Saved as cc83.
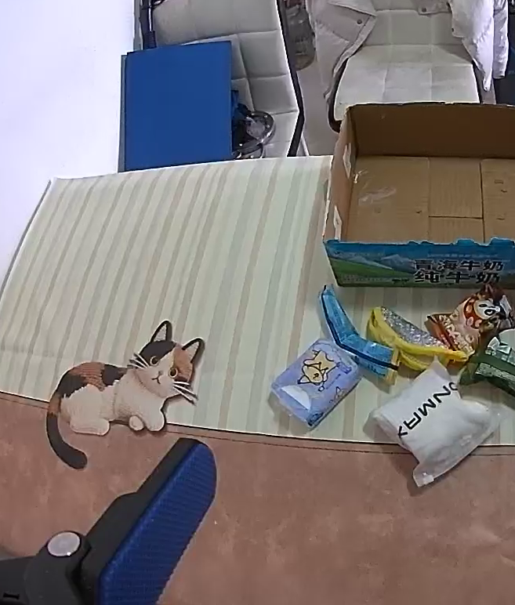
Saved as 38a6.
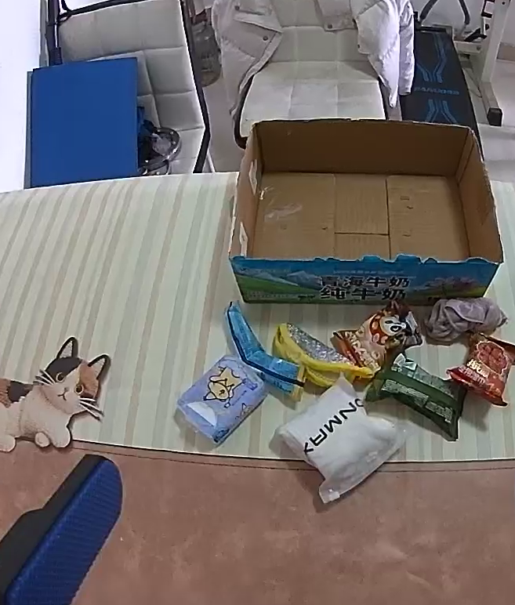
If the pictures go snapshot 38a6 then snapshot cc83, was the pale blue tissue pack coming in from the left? yes
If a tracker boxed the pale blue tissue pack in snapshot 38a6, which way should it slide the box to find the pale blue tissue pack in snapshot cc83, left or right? right
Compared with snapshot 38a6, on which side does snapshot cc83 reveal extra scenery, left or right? left
